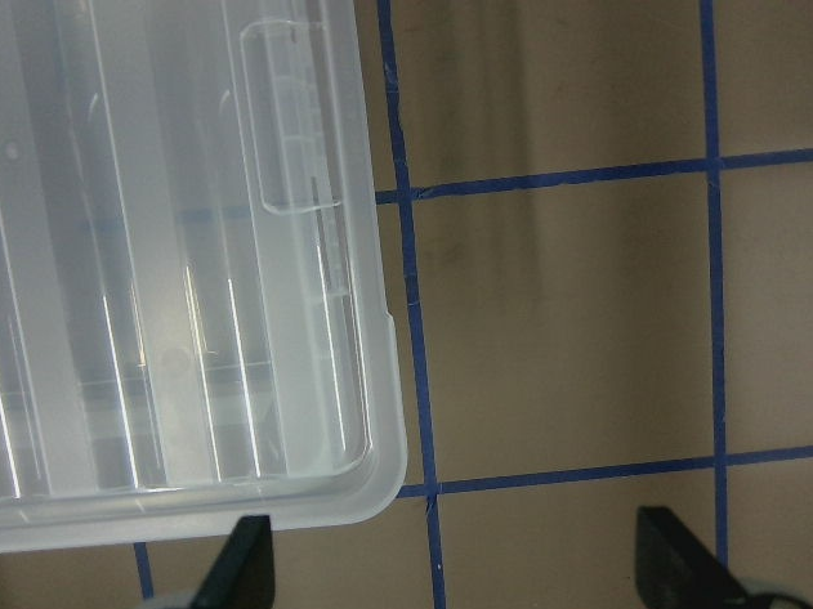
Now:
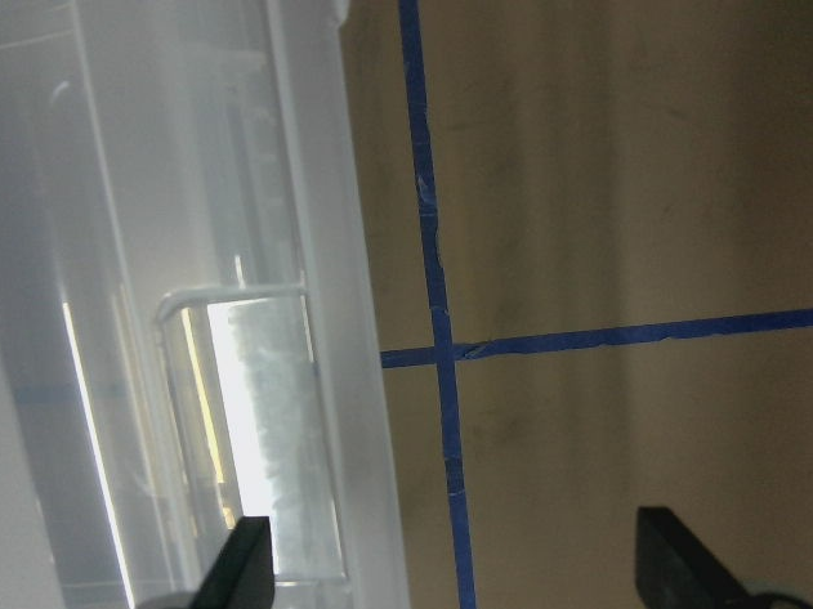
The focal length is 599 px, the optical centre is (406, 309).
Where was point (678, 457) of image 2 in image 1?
[573, 274]
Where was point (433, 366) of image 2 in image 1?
[396, 204]
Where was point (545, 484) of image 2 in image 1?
[478, 296]
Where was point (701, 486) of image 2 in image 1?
[591, 296]
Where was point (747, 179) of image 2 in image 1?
[612, 68]
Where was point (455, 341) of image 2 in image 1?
[412, 186]
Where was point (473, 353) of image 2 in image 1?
[424, 194]
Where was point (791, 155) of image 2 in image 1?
[641, 51]
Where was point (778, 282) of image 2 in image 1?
[638, 142]
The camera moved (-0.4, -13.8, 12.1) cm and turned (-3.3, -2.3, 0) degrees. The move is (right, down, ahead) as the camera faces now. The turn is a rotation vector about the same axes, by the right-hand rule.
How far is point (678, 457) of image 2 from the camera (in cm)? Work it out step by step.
Match in image 1: (573, 274)
Lens distortion: small
Corrected for the turn = (573, 274) rotated by (3.3, 2.3, 0) degrees = (600, 239)
Parallax in y = 239 - 457 = -218 px
Pixels from centre = 239 - 309 = -70 px
Depth = (focal length * move down - pixels from centre * move ahead) / parallax = (599 * (-13.8) - (-70) * 12.1) / (-218) = (-8266.2 - (-847)) / (-218) = -7419.2 / (-218) = 34.0 cm
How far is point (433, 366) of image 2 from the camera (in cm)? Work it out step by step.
Match in image 1: (396, 204)
Lens distortion: small
Corrected for the turn = (396, 204) rotated by (3.3, 2.3, 0) degrees = (420, 168)
Parallax in y = 168 - 366 = -198 px
Pixels from centre = 168 - 309 = -141 px
Depth = (focal length * move down - pixels from centre * move ahead) / parallax = (599 * (-13.8) - (-141) * 12.1) / (-198) = (-8266.2 - (-1706.1)) / (-198) = -6560.1 / (-198) = 33.1 cm
